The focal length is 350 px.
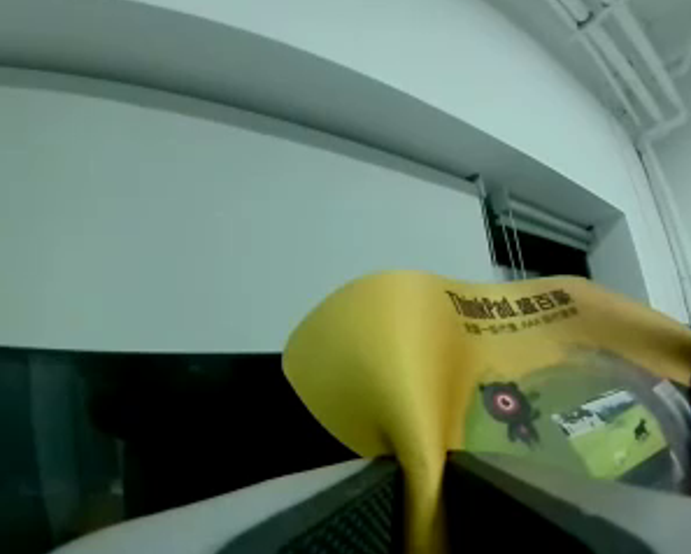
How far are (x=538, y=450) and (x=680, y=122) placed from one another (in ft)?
10.082

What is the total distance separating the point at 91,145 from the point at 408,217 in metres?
0.636

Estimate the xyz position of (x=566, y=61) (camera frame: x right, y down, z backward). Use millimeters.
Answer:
(1290, -1344, -1687)

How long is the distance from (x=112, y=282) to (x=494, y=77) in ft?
3.732

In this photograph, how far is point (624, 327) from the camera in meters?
0.158

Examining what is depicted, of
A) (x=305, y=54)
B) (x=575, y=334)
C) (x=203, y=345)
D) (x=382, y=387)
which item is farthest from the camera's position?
(x=305, y=54)

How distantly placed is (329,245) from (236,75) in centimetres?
37.0

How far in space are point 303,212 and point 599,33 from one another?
1929 millimetres

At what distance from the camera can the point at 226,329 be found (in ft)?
1.780

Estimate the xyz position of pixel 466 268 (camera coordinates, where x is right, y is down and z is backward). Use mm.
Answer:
(303, -22, -847)

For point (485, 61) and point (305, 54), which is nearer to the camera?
point (305, 54)

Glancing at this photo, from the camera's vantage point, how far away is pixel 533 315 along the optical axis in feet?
0.561

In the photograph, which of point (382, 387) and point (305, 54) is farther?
point (305, 54)

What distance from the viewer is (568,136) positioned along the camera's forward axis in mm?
1160

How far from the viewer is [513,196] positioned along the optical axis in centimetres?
107.9

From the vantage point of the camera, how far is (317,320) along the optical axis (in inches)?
5.80

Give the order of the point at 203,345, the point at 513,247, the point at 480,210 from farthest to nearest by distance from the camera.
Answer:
the point at 513,247, the point at 480,210, the point at 203,345

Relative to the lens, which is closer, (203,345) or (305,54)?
(203,345)

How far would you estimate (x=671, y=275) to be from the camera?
1548 millimetres

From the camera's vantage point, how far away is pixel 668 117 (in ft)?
5.959

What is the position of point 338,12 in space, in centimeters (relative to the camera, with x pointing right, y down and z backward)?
(-3.4, -58.1, -68.1)

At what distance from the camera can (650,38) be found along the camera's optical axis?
1860mm

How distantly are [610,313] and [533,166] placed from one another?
936 millimetres
